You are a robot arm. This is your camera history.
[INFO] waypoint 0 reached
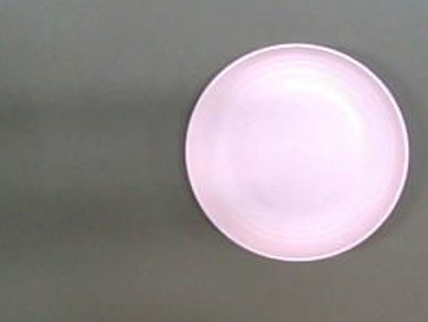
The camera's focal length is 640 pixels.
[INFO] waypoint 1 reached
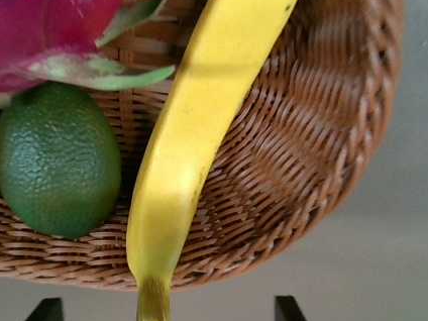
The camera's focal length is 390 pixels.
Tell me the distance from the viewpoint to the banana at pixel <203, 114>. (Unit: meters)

Roughly 0.186 meters from the viewpoint.

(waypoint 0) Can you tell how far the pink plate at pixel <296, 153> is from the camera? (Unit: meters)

Close to 0.573 meters.

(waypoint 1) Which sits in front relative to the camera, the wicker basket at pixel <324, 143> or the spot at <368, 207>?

Pretty sure it's the wicker basket at pixel <324, 143>.

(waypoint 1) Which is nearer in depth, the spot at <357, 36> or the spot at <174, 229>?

It's the spot at <357, 36>.

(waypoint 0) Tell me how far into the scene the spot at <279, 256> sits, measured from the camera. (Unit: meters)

The camera is 0.584 meters from the spot at <279, 256>.

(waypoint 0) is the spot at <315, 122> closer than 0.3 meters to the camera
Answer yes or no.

no

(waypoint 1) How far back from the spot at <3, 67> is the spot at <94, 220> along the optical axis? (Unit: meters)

0.081 meters.

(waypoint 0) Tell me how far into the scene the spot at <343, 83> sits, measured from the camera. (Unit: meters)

Close to 0.547 meters.

